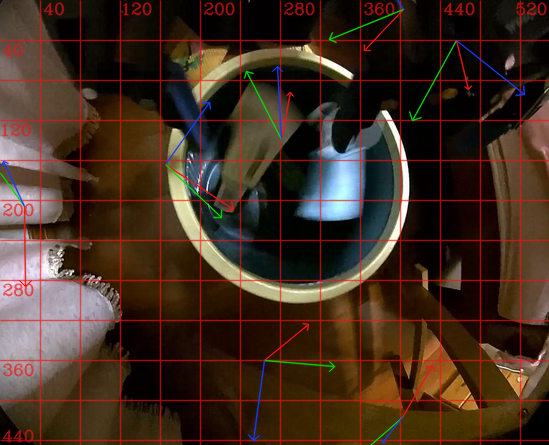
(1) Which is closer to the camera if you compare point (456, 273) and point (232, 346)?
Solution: That would be point (232, 346).
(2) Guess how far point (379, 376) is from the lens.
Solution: Looks like 508 mm.
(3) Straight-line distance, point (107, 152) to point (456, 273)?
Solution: roughly 950 mm
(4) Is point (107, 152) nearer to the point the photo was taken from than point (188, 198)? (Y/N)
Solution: N
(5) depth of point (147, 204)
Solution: 333 mm, roughly.
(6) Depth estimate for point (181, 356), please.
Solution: The depth is 343 mm.
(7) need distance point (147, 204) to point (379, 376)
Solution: My estimate is 754 mm.
